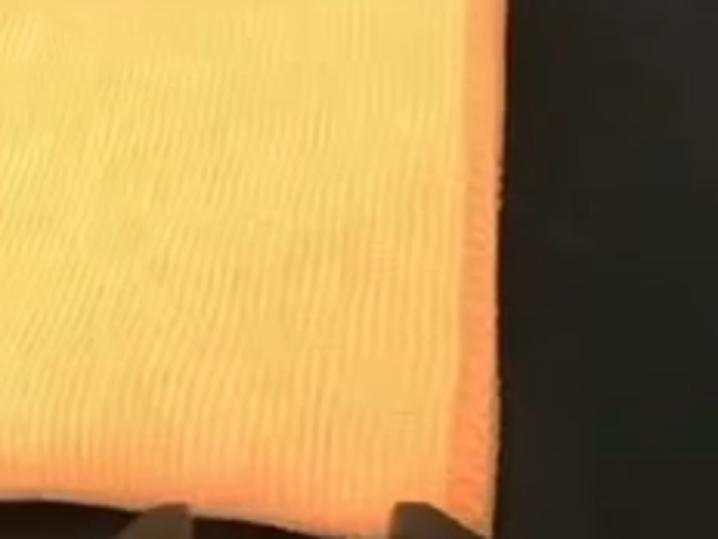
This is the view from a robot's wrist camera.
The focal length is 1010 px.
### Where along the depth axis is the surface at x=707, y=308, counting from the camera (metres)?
The surface at x=707, y=308 sits about 0.161 m away.

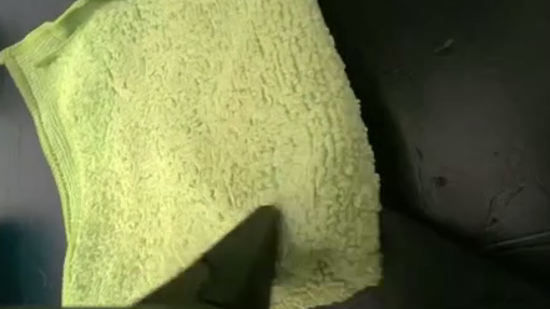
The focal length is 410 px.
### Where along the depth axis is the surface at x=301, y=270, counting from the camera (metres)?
The surface at x=301, y=270 sits about 0.108 m away.

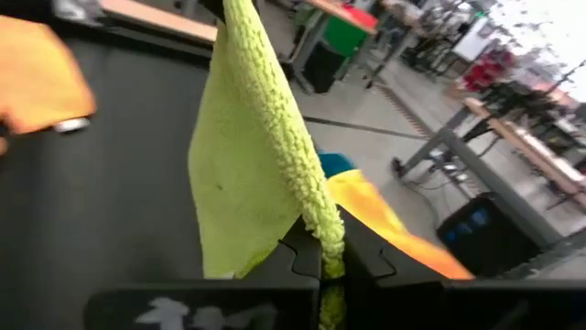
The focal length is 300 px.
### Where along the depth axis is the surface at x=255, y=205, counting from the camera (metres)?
The surface at x=255, y=205 sits about 0.135 m away.

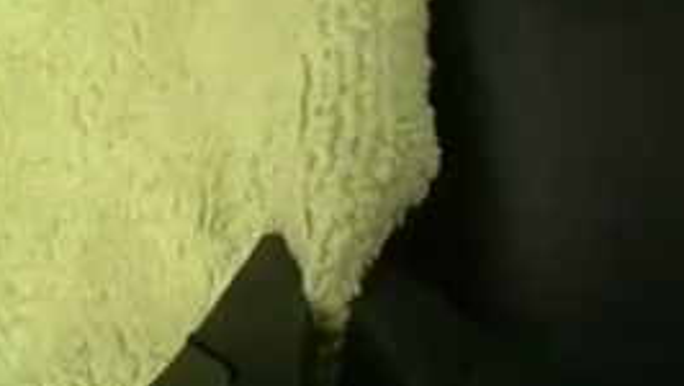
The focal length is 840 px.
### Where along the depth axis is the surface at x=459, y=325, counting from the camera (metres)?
The surface at x=459, y=325 sits about 0.082 m away.

